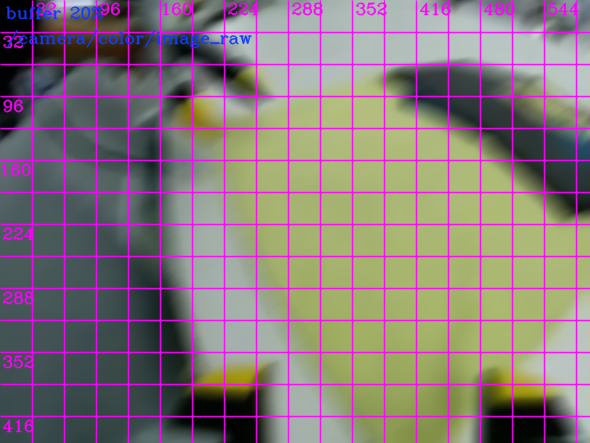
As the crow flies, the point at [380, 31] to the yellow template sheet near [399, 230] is 65 centimeters.
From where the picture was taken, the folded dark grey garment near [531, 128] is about 24 centimeters away.
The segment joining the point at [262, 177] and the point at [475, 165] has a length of 18 centimeters.
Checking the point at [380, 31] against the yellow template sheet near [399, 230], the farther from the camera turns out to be the point at [380, 31].
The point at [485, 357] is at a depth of 12 centimeters.
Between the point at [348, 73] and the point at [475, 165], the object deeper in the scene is the point at [348, 73].
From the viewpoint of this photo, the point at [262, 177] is 26 centimeters away.
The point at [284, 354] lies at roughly 15 centimeters from the camera.
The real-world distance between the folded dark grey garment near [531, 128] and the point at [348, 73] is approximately 27 centimeters.
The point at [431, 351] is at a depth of 13 centimeters.
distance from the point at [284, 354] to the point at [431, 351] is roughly 8 centimeters
